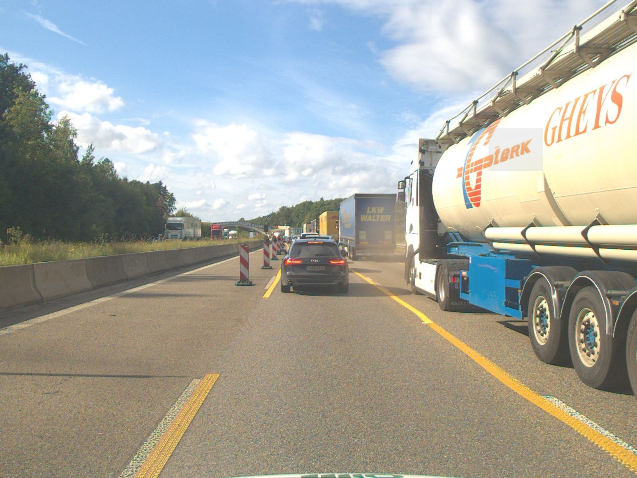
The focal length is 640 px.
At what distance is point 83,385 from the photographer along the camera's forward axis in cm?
657

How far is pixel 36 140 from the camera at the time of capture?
218ft

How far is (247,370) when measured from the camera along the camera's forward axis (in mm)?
7348

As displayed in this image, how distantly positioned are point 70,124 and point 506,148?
245 feet

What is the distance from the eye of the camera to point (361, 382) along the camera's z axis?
6.81 meters

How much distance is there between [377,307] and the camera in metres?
13.5

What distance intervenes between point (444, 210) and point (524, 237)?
508 centimetres

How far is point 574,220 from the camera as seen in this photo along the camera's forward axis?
25.3ft

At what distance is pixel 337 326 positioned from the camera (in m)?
11.1

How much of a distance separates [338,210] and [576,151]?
59.2m

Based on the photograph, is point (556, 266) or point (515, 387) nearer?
point (515, 387)

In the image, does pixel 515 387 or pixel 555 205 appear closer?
pixel 515 387

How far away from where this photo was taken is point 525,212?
9.23 meters

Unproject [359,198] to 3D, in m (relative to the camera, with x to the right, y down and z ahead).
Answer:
(2.48, -2.38, 39.13)

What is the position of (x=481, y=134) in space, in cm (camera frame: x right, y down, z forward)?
(288, -175, 1132)

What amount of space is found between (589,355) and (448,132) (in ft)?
24.6

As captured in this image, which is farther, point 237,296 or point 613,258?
point 237,296

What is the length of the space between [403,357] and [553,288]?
202cm

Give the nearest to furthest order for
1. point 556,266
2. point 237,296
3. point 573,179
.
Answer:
1. point 573,179
2. point 556,266
3. point 237,296

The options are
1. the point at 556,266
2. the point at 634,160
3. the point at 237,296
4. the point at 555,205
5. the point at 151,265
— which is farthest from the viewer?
the point at 151,265

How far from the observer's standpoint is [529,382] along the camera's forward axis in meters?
6.93

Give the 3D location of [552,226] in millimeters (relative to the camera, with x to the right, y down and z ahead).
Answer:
(3100, -154, 8511)

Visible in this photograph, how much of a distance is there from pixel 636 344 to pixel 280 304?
30.6ft
